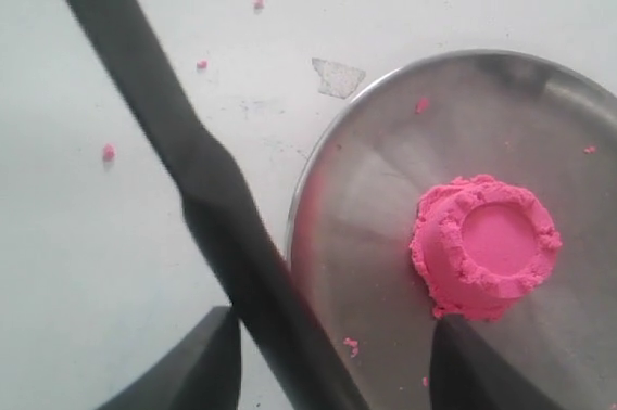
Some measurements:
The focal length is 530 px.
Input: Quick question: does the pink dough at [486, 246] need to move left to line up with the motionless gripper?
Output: Yes
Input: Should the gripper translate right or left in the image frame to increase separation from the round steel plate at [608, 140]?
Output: Left
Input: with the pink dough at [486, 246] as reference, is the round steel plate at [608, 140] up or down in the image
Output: Up
